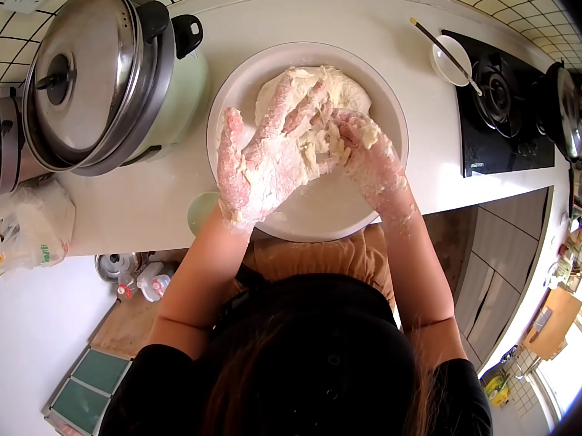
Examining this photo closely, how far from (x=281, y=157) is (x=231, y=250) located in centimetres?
12.1

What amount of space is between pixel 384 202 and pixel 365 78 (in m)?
0.237

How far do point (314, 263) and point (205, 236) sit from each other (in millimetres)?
181

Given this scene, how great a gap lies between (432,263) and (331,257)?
16.2 centimetres

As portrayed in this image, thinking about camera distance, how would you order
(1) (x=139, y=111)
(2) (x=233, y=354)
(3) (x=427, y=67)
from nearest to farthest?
(2) (x=233, y=354) < (1) (x=139, y=111) < (3) (x=427, y=67)

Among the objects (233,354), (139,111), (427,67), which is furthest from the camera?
(427,67)

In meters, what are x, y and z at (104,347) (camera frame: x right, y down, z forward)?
(-0.961, 0.706, 0.800)

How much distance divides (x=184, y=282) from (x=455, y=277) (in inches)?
72.78

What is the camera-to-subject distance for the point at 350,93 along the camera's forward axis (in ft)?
1.173

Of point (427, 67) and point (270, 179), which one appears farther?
point (427, 67)

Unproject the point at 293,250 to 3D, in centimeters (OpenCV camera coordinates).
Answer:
(0.4, 5.5, 38.8)

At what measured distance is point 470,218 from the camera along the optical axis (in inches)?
47.84

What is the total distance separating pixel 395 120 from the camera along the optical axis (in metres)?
0.357

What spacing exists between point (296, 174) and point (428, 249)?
0.643ft

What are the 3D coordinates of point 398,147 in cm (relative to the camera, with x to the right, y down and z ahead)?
(19.4, -12.3, 37.5)

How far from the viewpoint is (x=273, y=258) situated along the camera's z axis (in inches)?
15.04

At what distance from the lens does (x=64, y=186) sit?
45.5 cm

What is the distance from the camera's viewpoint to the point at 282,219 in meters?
0.446

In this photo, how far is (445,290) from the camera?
276mm

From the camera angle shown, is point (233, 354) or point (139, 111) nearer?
point (233, 354)

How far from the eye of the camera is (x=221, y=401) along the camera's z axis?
4.97 inches

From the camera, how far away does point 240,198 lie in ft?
0.714
